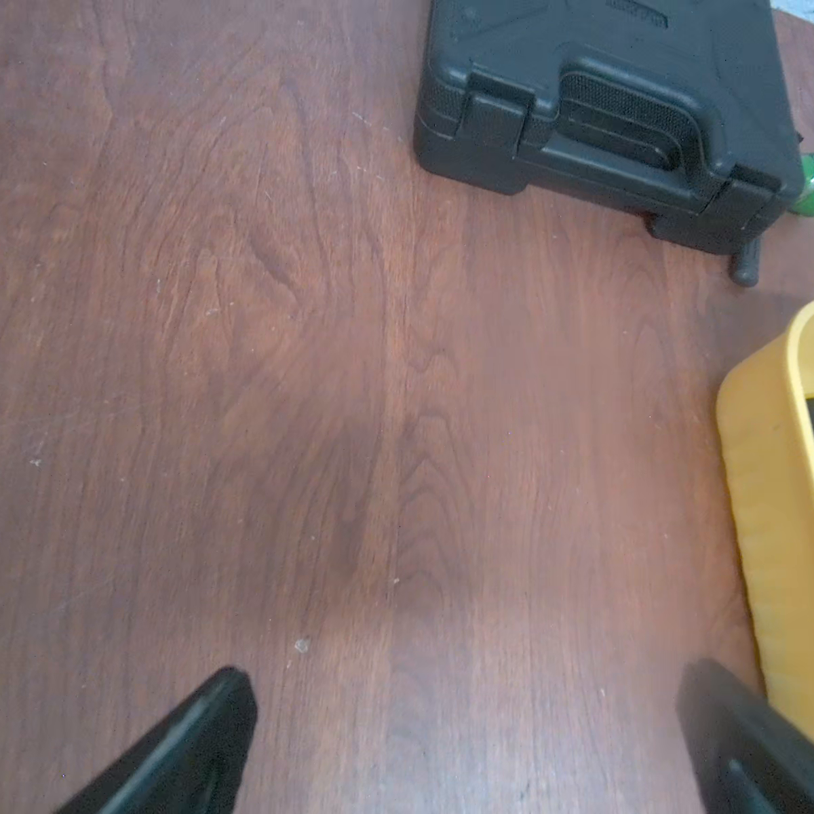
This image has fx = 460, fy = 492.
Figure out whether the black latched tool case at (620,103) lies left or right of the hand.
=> right
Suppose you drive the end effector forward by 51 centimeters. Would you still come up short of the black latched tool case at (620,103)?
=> no
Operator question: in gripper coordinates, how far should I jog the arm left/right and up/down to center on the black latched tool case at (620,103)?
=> right: 8.4 centimeters, up: 12.0 centimeters
